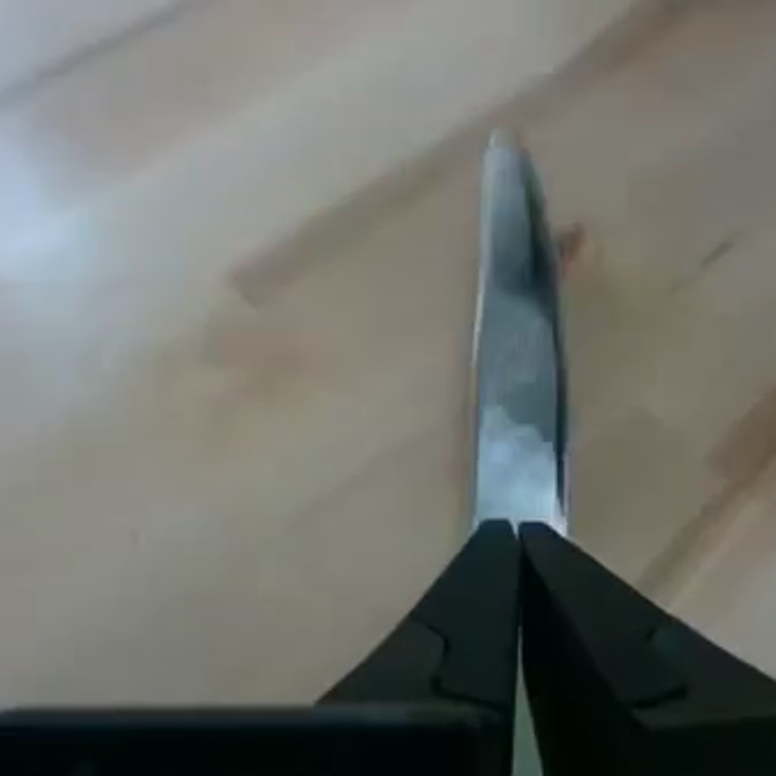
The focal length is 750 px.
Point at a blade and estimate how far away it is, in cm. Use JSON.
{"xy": [503, 498], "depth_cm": 15.1}
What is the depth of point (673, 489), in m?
0.16
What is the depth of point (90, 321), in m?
0.17
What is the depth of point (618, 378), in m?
0.17
